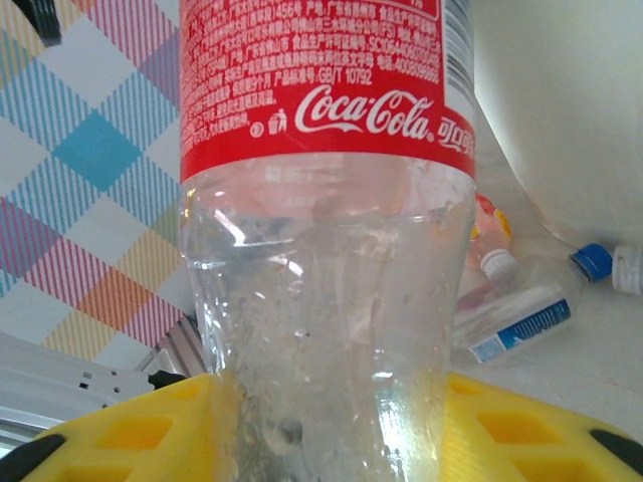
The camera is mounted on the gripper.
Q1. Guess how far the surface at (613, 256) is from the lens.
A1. 0.351 metres or so.

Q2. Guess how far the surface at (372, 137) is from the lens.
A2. 0.060 metres or so.

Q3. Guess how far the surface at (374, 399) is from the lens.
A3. 0.061 metres or so.

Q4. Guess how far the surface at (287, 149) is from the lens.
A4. 0.060 metres or so.

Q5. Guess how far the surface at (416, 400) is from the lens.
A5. 0.065 metres or so.

